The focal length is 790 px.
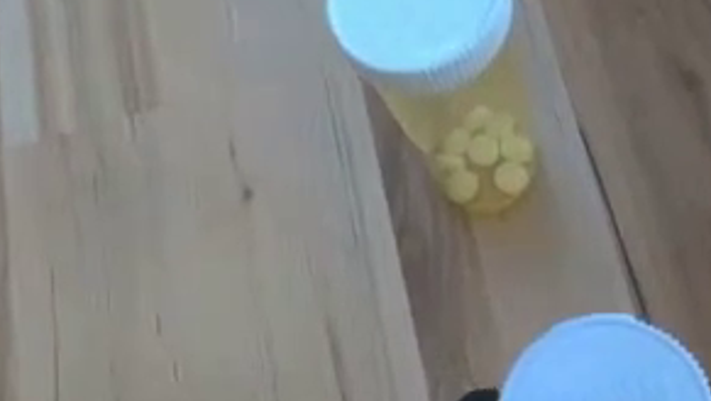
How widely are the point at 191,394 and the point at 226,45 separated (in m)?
0.08

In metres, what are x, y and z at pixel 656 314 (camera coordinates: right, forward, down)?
(0.059, 0.148, 0.022)

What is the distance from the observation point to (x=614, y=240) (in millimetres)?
156

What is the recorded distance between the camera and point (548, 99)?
0.17 metres

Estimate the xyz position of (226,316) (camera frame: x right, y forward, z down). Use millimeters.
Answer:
(-27, 177, 25)

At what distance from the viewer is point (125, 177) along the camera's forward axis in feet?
0.65

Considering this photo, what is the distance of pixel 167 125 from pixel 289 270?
0.159ft

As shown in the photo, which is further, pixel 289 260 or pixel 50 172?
pixel 50 172

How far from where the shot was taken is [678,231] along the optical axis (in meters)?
0.15

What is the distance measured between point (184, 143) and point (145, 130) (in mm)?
11

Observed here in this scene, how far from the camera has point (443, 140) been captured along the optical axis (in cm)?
14.5

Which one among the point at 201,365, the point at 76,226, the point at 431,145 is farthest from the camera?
the point at 76,226

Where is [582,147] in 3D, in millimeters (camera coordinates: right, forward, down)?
(48, 165, -11)

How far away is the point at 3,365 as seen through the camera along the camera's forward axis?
190mm

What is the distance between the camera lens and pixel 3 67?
22.0cm

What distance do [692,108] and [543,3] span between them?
43 mm

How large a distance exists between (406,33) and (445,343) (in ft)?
0.23

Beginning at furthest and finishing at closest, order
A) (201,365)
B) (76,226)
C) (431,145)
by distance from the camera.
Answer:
(76,226) > (201,365) > (431,145)

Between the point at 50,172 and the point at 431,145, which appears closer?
the point at 431,145

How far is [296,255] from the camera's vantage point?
17.7cm

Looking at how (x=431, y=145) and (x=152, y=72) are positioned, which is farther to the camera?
(x=152, y=72)

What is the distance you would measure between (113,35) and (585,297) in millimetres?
133

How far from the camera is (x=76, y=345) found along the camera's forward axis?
0.19 meters
